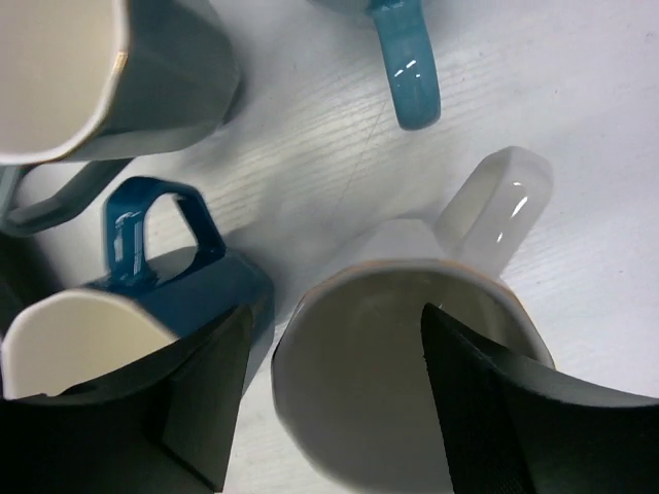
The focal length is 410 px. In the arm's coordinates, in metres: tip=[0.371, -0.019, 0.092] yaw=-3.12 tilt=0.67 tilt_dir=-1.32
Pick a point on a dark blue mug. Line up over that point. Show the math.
Dark blue mug: at (166, 298)
Going straight down, the gripper lands at: (360, 254)
Error right in the picture ≈ -0.057 m
Error up in the picture ≈ 0.004 m
Picture right, in the arm's axes = (cos(yaw), sin(yaw)) = (cos(-3.12), sin(-3.12)) = (-1.000, -0.022)
Picture up, in the arm's axes = (-sin(yaw), cos(yaw)) = (0.022, -1.000)
Move = error right × picture right + error up × picture up = -0.057 × (-1.000, -0.022) + 0.004 × (0.022, -1.000) = (0.057, -0.003) m
New position = tip + move = (0.371, -0.019) + (0.057, -0.003) = (0.428, -0.022) m
Length of the move = √(0.057² + (-0.003)²) = 0.057 m
Lined up before the move (within 0.02 m)? 0.057 ≥ 0.02, so no
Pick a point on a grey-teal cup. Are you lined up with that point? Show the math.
Grey-teal cup: at (155, 83)
Going straight down, the gripper lands at: (360, 254)
Error right in the picture ≈ -0.054 m
Error up in the picture ≈ 0.075 m
Picture right, in the arm's axes = (cos(yaw), sin(yaw)) = (cos(-3.12), sin(-3.12)) = (-1.000, -0.022)
Picture up, in the arm's axes = (-sin(yaw), cos(yaw)) = (0.022, -1.000)
Move = error right × picture right + error up × picture up = -0.054 × (-1.000, -0.022) + 0.075 × (0.022, -1.000) = (0.056, -0.074) m
New position = tip + move = (0.371, -0.019) + (0.056, -0.074) = (0.427, -0.093) m
Length of the move = √(0.056² + (-0.074)²) = 0.093 m
Lined up (within 0.02 m)? 0.093 ≥ 0.02, so no
